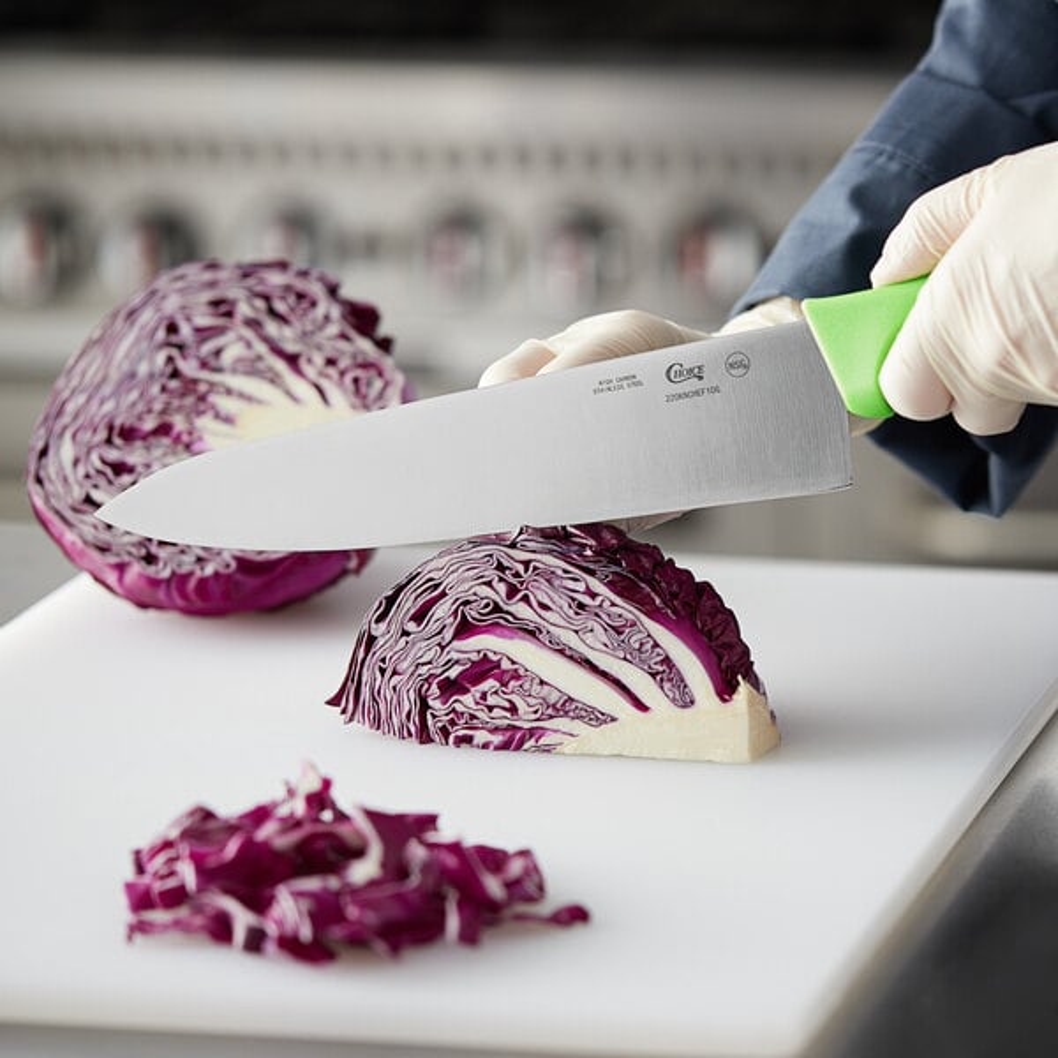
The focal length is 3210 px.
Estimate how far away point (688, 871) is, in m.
0.954
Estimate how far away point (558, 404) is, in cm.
108.5
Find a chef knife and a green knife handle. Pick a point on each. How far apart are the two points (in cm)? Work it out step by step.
Chef knife: pixel (551, 441), depth ≈ 108.6 cm
Green knife handle: pixel (861, 339), depth ≈ 107.9 cm
Difference across the image ≈ 11.0 cm
Depth difference = 108.6 − 107.9 = 0.7 cm
Distance = √(difference across the image² + depth difference²) = √(11.0² + 0.7²) = 11.0 cm
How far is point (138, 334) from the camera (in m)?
1.205
